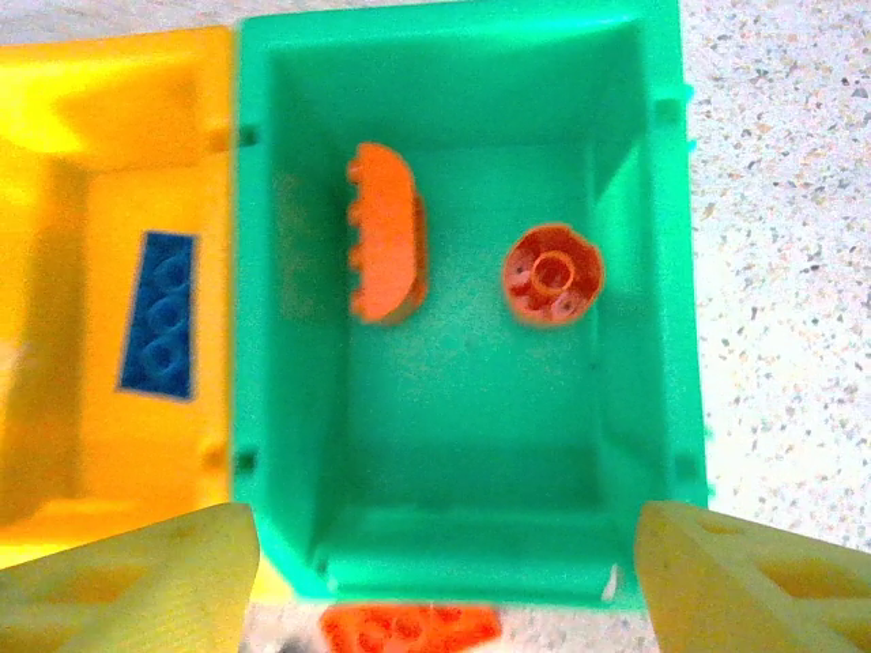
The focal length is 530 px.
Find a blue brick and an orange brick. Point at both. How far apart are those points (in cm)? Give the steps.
Blue brick: at (157, 313), depth: about 20.5 cm
Orange brick: at (410, 630), depth: about 20.1 cm
Gap across the image: about 15.6 cm
Depth gap = 20.5 - 20.1 = 0.4 cm
Straight-line distance = sqrt(gap across the image^2 + depth gap^2) = sqrt(15.6^2 + 0.4^2) = 15.6 cm
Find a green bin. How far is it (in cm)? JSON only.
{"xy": [463, 410], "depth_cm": 21.0}
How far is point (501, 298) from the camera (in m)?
0.211
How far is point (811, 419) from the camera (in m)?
0.197
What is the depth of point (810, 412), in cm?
19.8
